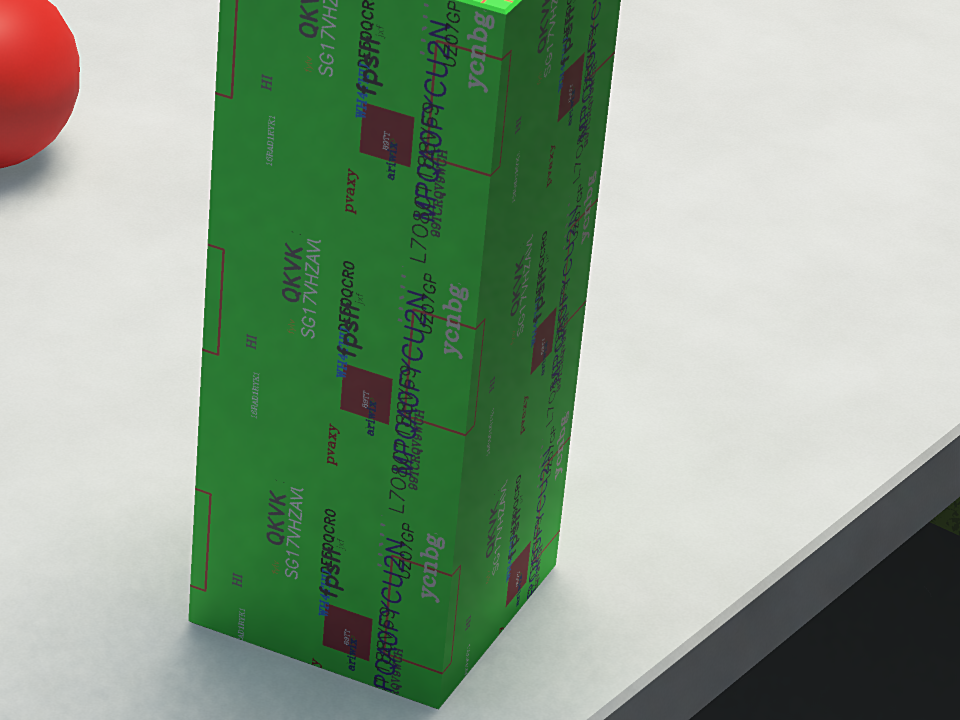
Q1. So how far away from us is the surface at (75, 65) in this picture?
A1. 115.8 centimeters

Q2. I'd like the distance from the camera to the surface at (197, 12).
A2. 127.5 centimeters

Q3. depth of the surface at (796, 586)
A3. 103.2 centimeters

